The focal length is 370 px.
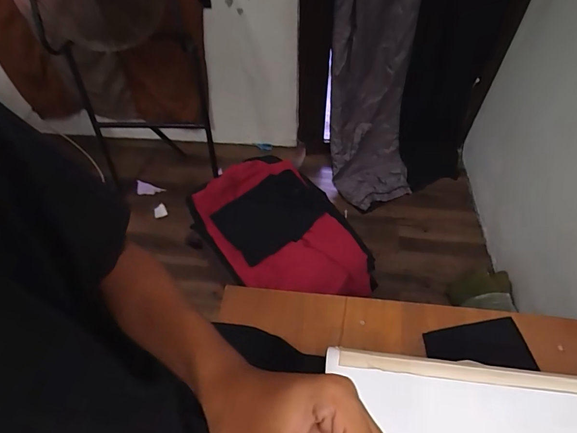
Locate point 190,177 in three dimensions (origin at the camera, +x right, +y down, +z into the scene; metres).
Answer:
(-0.538, -0.217, 2.038)

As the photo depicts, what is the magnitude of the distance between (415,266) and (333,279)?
2.702 feet

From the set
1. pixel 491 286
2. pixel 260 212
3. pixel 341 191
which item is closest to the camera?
pixel 260 212

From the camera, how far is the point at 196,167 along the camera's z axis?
2.081 meters

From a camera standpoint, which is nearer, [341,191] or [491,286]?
[491,286]

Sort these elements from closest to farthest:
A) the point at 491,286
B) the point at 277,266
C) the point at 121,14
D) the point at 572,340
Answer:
the point at 572,340
the point at 277,266
the point at 121,14
the point at 491,286

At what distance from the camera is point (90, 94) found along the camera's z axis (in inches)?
74.03

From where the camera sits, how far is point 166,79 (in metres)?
1.771

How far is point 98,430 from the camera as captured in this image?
0.309 meters

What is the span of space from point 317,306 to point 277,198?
45.6cm

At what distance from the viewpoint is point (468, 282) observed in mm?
1570

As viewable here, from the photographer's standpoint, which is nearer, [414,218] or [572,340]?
[572,340]

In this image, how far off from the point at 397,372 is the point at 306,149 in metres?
1.798

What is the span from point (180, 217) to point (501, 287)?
148.0 centimetres

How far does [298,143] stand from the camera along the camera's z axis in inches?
86.94

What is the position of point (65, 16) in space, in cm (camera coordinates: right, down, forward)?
(-83.8, -75.2, 137.0)

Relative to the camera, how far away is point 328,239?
101.2 cm

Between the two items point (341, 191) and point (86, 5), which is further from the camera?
point (341, 191)

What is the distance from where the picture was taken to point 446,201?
1.922 metres

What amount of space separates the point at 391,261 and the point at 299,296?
1015 millimetres

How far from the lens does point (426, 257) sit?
5.587 ft

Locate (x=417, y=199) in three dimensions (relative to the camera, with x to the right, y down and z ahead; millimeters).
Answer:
(654, -87, 1932)

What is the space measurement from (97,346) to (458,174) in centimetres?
206.5
